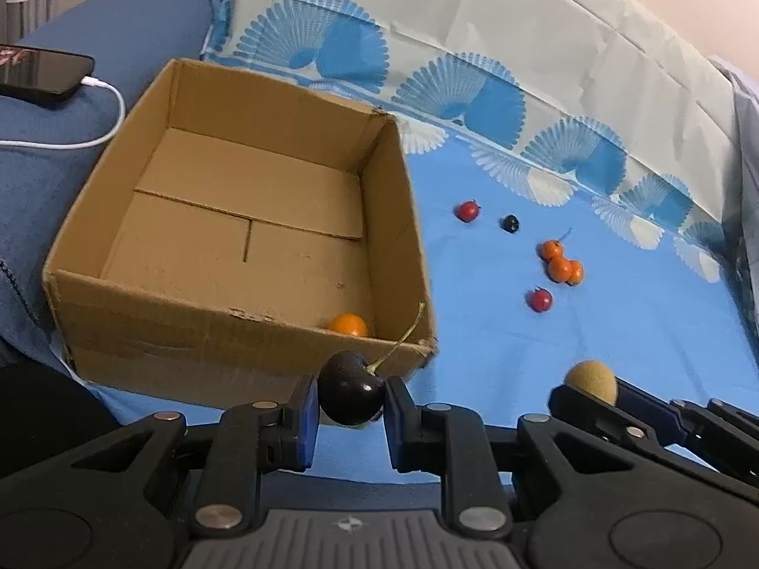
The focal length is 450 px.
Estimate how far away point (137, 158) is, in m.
0.411
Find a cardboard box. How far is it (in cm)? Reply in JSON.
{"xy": [246, 207], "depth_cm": 47.9}
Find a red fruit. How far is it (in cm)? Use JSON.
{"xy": [467, 210], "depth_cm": 63.8}
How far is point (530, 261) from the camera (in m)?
0.642
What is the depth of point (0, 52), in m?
0.288
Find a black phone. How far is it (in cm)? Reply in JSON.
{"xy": [45, 77], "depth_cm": 29.0}
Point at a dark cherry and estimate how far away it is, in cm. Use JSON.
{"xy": [350, 390], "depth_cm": 13.5}
